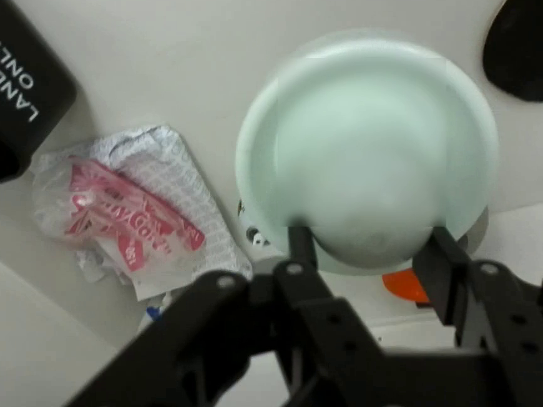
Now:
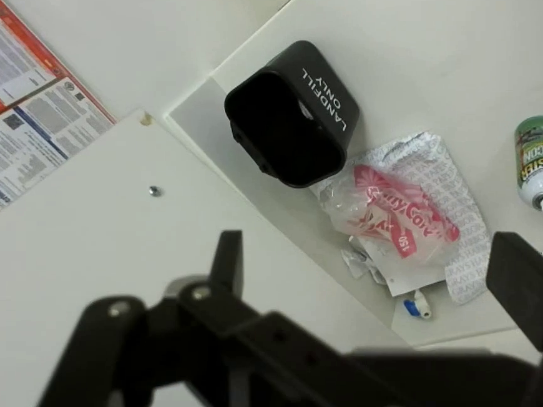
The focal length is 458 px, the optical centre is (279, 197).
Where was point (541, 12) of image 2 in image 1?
[277, 7]
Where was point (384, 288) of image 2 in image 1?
[130, 290]
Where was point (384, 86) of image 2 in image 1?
[105, 63]
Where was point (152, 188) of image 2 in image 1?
out of view
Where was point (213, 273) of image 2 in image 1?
on the gripper
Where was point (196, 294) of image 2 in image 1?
on the gripper
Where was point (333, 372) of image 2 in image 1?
on the gripper
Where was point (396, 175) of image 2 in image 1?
[128, 173]
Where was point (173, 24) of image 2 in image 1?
out of view
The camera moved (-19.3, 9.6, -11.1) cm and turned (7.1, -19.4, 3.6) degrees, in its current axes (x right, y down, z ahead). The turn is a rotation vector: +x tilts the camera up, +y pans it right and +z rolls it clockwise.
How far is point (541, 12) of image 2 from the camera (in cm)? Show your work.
In image 1: (277, 7)
Lens distortion: small
Corrected for the turn = (277, 7) rotated by (-7.1, 19.4, -3.6) degrees = (424, 59)
Parallax in x = 424 - 541 = -117 px
Pixels from centre = 424 - 279 = 145 px
Depth = (focal length · move right - pixels from centre · move ahead) / parallax = (458 · (-19.3) - 145 · (-11.1)) / (-117) = (-8839.4 - (-1609.5)) / (-117) = -7229.9 / (-117) = 61.8 cm
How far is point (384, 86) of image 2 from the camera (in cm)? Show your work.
In image 1: (105, 63)
Lens distortion: small
Corrected for the turn = (105, 63) rotated by (-7.1, 19.4, -3.6) degrees = (265, 135)
Parallax in x = 265 - 384 = -119 px
Pixels from centre = 265 - 279 = -14 px
Depth = (focal length · move right - pixels from centre · move ahead) / parallax = (458 · (-19.3) - (-14) · (-11.1)) / (-119) = (-8839.4 - 155.4) / (-119) = -8994.8 / (-119) = 75.6 cm
